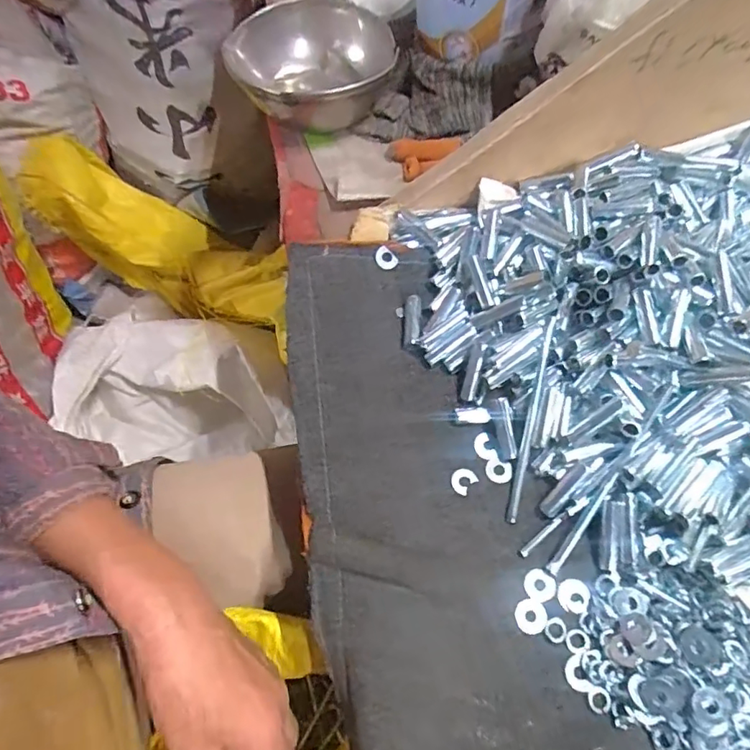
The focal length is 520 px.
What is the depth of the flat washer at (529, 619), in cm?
32.3
